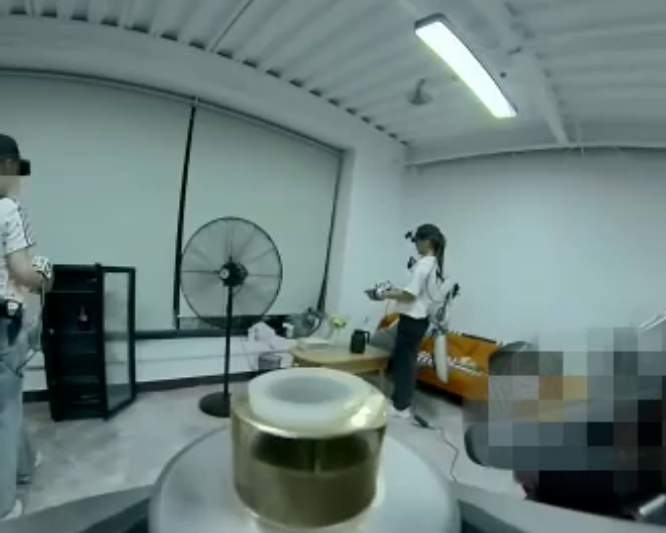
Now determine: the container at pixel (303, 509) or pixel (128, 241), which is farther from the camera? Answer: pixel (128, 241)
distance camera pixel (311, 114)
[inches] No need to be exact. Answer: 123
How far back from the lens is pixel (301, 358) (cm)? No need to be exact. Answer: 232
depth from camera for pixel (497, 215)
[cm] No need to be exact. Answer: 334
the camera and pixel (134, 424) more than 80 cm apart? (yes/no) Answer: Yes.
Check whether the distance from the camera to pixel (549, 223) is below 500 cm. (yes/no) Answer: Yes.
